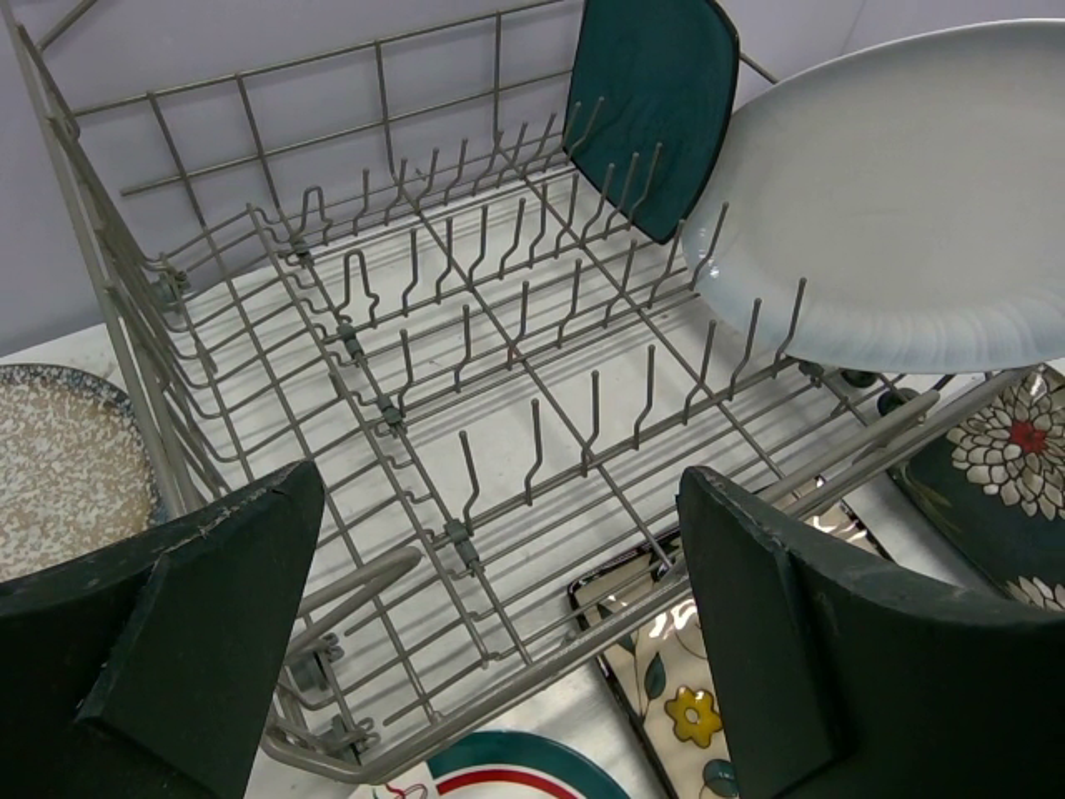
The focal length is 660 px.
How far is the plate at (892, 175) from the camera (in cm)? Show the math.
Physical span ≈ 19.4 cm
Edge pixels: (873, 49), (873, 370)
Span in pixels = 370 - 49 = 321 px
Distance = focal length × physical span / span in pixels = 660 × 19.4 / 321 = 39.9 cm
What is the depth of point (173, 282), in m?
0.523
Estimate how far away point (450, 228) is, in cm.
56.3
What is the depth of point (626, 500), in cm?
47.3
